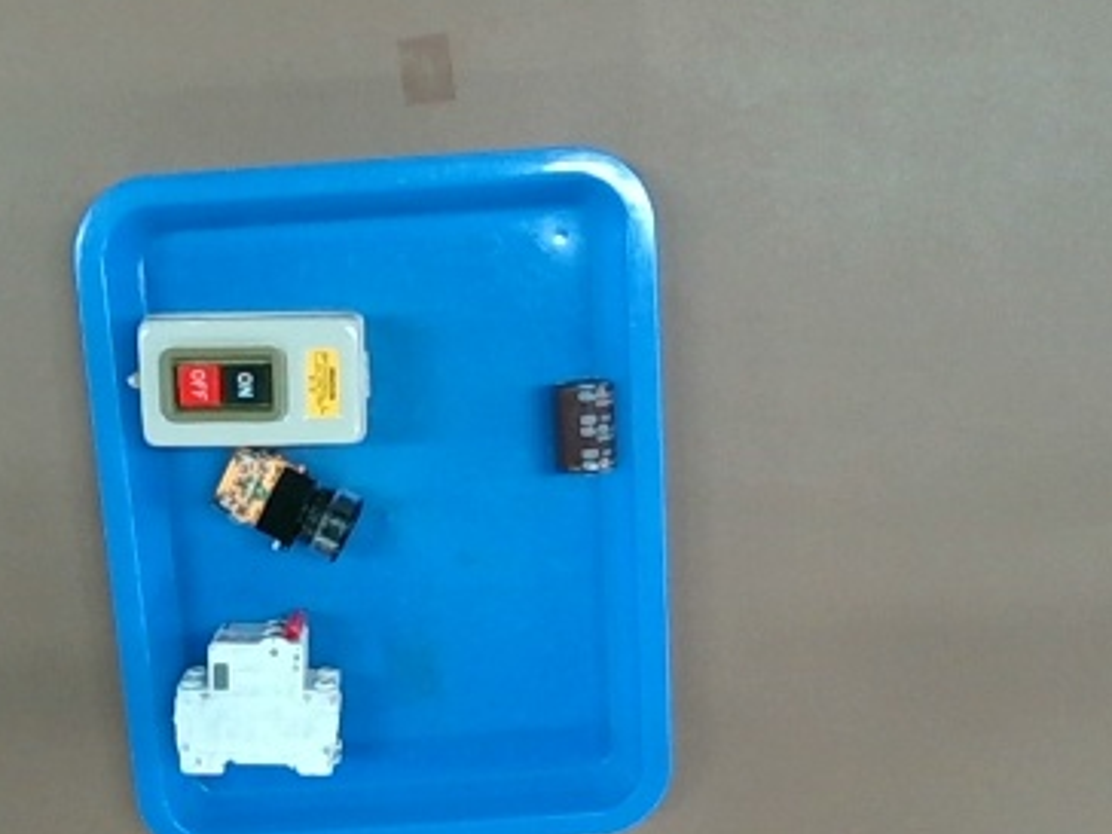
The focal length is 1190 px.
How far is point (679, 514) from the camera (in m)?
0.585
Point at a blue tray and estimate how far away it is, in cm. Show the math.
Pixel: (490, 612)
Edges: (104, 524), (665, 486)
Span in the image = sqrt((665 - 104)^2 + (524 - 486)^2) = 562 px
Physical span: about 26.2 cm
Depth = focal length * physical span / span in the image = 1190 * 26.2 / 562 = 55.5 cm
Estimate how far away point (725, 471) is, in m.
0.581
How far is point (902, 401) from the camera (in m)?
0.575
